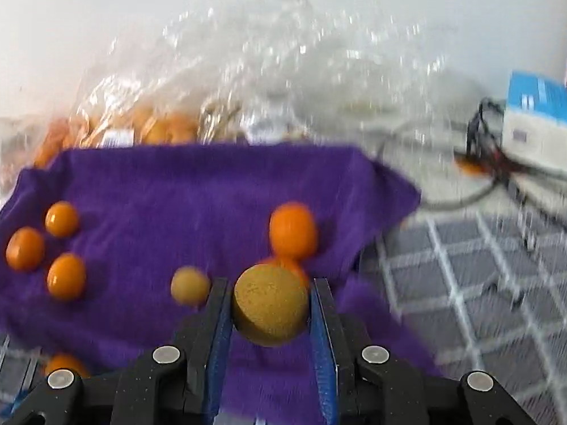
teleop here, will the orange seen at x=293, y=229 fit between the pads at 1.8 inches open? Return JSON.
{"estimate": true}
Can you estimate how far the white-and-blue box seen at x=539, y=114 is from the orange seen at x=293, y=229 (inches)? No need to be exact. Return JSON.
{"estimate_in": 11}
